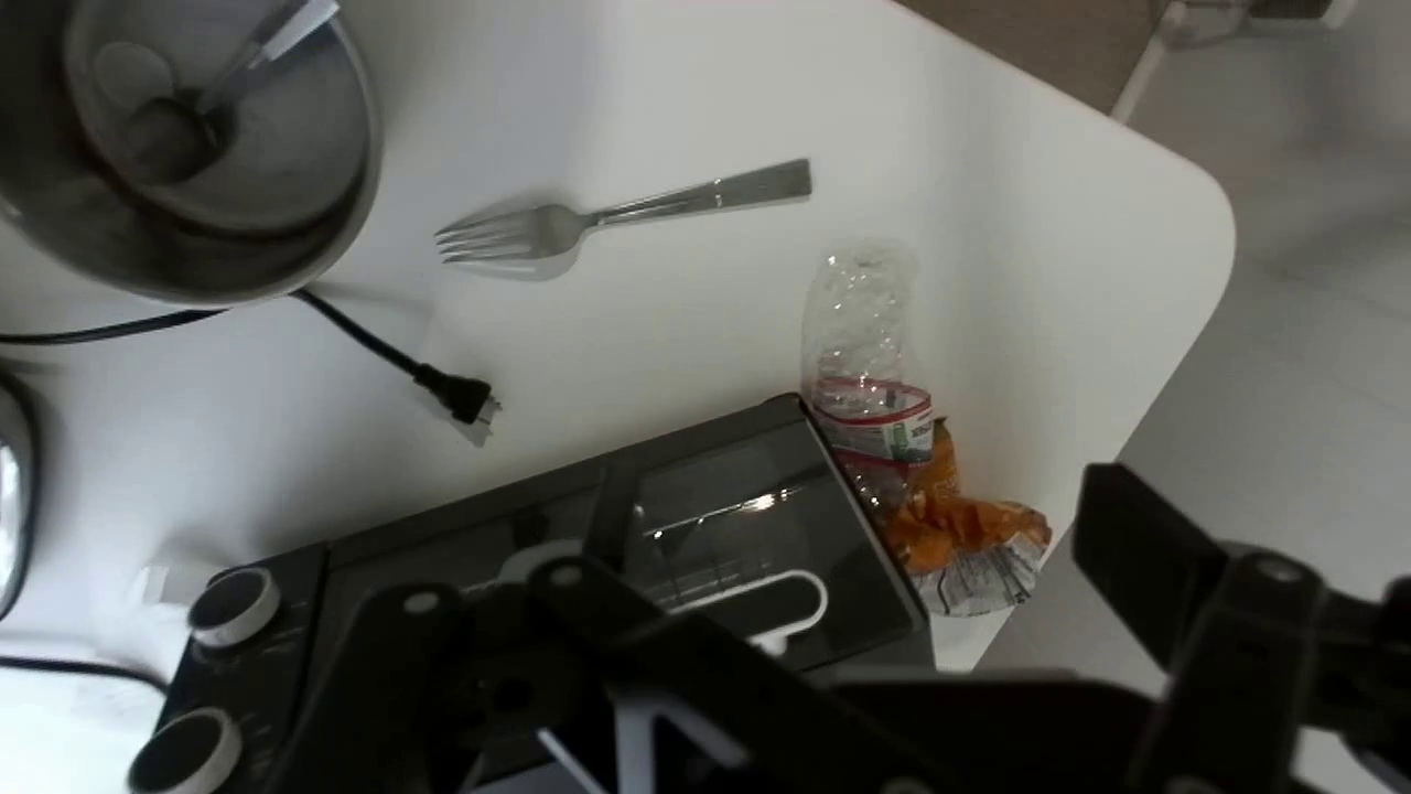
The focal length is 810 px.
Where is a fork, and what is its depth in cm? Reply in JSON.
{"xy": [536, 233], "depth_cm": 43.8}
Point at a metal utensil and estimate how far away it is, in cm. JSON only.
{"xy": [173, 136], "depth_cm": 36.8}
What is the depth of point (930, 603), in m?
0.52
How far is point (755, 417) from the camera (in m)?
0.50
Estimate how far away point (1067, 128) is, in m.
0.47
